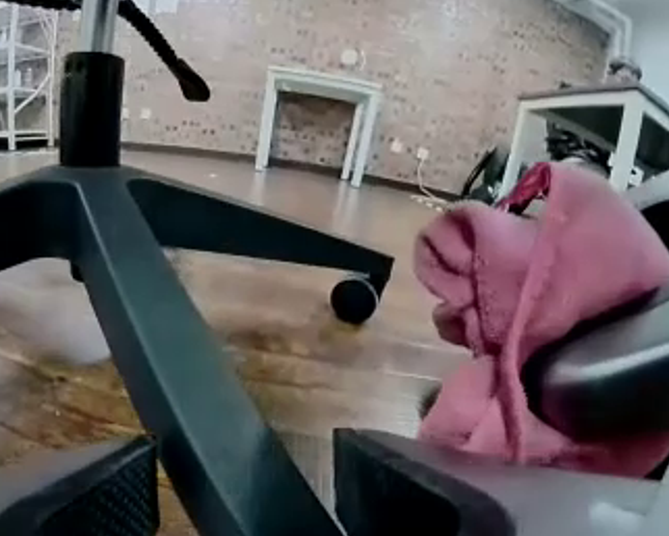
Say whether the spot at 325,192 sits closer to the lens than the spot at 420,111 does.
Yes

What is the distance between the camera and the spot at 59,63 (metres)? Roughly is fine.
2.0

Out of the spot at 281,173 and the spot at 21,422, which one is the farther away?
spot at 281,173

